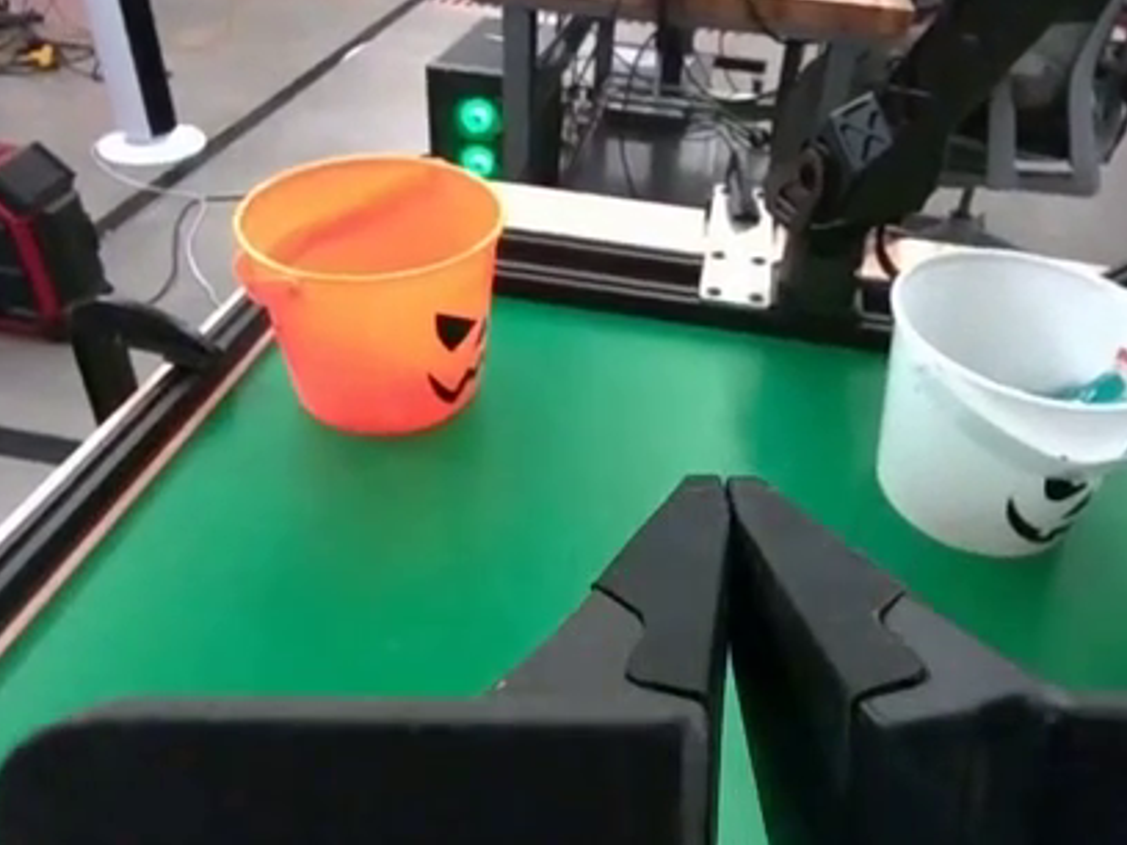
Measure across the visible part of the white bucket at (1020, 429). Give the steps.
Actual size ≈ 16.7 cm
Edges: (1020, 556), (1049, 257)
Size in pixels = √((1049 - 1020)² + (556 - 257)²) = 300 px
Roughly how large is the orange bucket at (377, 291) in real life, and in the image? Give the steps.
Actual size ≈ 16.9 cm
Edges: (367, 156), (367, 434)
Size in pixels = 434 - 156 = 278 px
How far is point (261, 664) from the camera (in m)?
0.390
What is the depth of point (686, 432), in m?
0.537
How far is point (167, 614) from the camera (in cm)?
40.6
